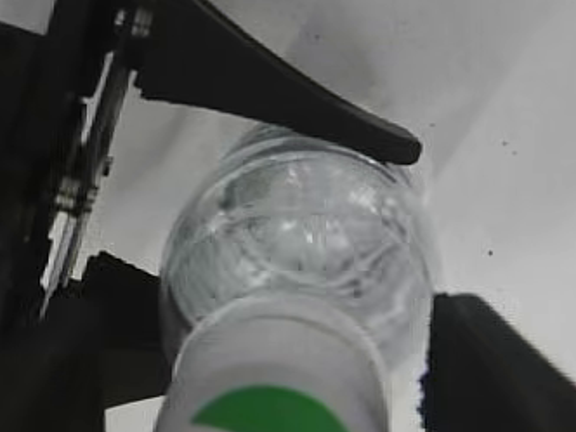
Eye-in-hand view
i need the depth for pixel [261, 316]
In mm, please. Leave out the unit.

115

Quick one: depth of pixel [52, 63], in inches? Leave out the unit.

6.8

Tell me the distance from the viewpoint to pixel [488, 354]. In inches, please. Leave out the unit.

3.9

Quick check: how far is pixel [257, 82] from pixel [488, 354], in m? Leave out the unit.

0.102

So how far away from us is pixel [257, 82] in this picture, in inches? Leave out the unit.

7.3

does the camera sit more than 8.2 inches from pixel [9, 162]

no

